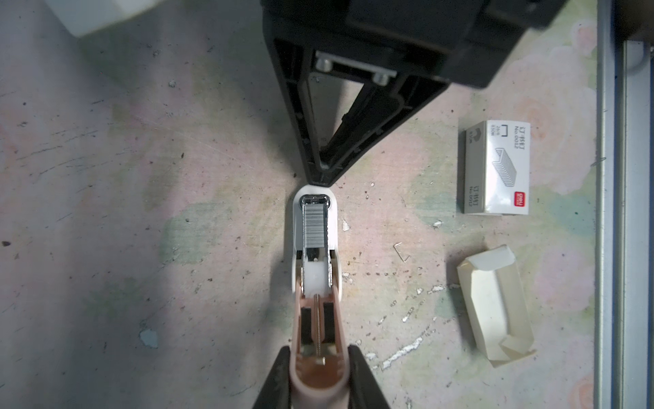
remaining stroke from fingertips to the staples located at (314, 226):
6cm
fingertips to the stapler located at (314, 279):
4cm
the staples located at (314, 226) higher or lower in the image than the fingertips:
higher
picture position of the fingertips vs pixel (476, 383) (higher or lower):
higher
